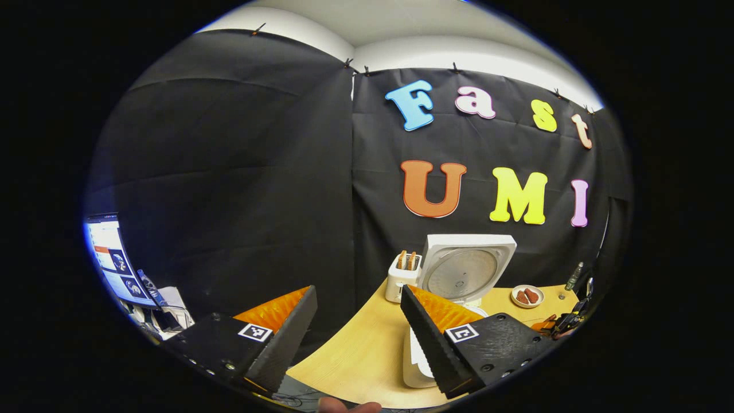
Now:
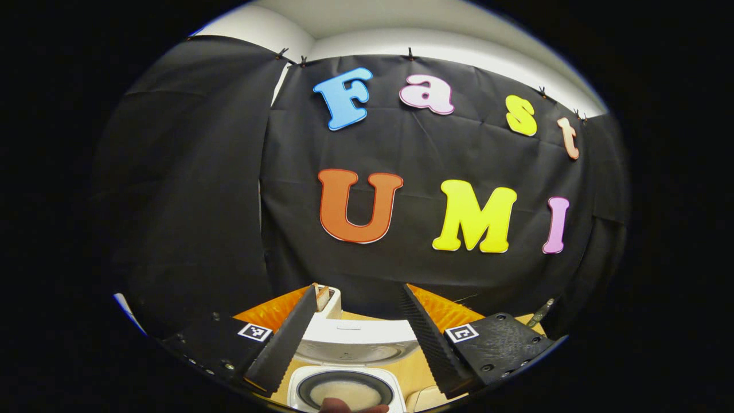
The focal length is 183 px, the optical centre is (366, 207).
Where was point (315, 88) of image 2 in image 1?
[387, 96]
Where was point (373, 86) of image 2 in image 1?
[433, 96]
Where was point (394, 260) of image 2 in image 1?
[462, 230]
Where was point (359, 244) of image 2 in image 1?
[434, 218]
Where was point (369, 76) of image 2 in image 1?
[429, 87]
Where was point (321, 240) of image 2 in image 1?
[403, 217]
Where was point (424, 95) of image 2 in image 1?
[473, 103]
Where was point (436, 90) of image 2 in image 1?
[480, 99]
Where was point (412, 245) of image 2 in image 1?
[474, 217]
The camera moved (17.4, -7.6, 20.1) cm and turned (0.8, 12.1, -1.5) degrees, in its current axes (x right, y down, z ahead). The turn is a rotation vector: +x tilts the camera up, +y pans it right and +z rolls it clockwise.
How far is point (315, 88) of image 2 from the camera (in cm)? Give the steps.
Match in image 1: (387, 96)
Lens distortion: too large to triangulate
Depth ≈ 61.6 cm
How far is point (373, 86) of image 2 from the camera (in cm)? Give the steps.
Match in image 1: (433, 96)
Lens distortion: too large to triangulate
Depth ≈ 59.1 cm
